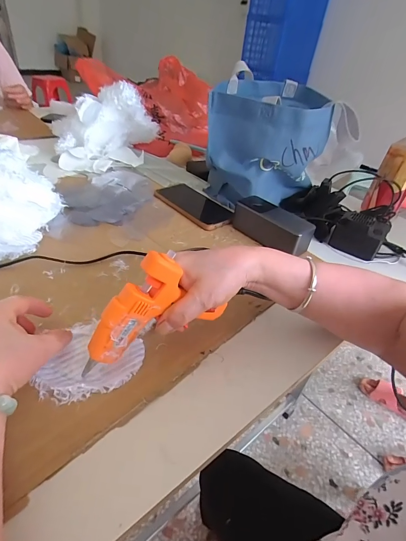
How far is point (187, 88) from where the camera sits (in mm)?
1008

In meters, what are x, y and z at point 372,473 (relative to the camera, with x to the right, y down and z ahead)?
(0.559, 0.669, 1.012)

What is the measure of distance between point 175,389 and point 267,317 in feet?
0.497

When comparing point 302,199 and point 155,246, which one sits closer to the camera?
point 155,246

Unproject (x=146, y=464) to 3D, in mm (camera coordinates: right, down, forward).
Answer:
(-45, 155, 246)

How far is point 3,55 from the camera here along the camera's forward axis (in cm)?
116.3

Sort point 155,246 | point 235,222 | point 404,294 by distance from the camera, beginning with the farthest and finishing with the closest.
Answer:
point 235,222, point 155,246, point 404,294

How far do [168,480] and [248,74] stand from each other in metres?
0.627

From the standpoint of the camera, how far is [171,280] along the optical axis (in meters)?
0.272

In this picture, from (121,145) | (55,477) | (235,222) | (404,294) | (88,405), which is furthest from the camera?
(121,145)

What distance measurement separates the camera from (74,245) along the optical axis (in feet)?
1.502

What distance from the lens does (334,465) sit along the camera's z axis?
101.8 cm

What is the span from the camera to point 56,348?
266mm

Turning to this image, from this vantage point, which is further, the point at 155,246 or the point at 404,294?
the point at 155,246

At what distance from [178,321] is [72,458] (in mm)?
135

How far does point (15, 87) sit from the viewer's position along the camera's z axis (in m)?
1.029

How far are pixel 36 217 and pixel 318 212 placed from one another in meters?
0.489

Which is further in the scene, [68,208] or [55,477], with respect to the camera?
[68,208]

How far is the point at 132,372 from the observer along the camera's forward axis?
0.298m

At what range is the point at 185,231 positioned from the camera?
522mm

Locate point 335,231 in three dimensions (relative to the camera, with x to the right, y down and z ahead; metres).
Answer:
(0.229, -0.067, 0.530)

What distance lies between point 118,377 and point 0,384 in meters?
0.100

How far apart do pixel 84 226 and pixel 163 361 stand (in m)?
0.285
